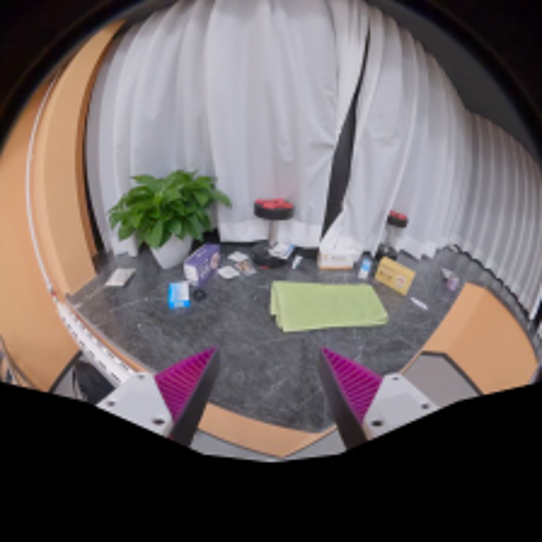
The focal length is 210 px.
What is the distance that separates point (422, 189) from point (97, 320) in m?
1.649

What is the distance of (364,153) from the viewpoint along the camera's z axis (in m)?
0.704

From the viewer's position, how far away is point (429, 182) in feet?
2.842

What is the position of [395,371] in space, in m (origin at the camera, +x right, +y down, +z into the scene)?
(0.359, 0.292, 0.481)

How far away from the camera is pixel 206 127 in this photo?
0.619 meters

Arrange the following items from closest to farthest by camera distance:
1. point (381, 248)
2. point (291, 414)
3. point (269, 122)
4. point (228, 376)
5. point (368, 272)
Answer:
point (291, 414)
point (228, 376)
point (269, 122)
point (368, 272)
point (381, 248)

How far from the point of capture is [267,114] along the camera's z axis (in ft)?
2.002

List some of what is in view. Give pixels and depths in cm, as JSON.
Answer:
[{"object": "small yellow packet", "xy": [395, 274], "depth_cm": 80.3}, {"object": "towel", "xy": [327, 303], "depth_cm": 70.7}, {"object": "potted plant", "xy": [168, 214], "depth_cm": 63.8}, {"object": "blue carton", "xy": [180, 293], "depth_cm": 67.5}, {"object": "dark table", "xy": [243, 364], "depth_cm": 50.5}]

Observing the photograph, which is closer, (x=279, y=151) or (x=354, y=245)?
(x=279, y=151)

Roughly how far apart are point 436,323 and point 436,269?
1.835ft

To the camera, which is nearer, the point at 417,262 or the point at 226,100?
the point at 226,100

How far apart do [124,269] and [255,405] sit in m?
0.777

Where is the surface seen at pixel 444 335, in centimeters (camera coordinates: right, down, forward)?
(80.9, 30.4, 69.8)

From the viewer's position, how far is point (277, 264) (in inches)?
35.41

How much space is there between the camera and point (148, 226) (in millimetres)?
637

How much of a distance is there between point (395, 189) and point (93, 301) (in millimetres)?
1404

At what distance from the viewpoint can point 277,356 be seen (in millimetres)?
534

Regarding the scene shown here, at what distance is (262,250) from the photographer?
0.923 metres
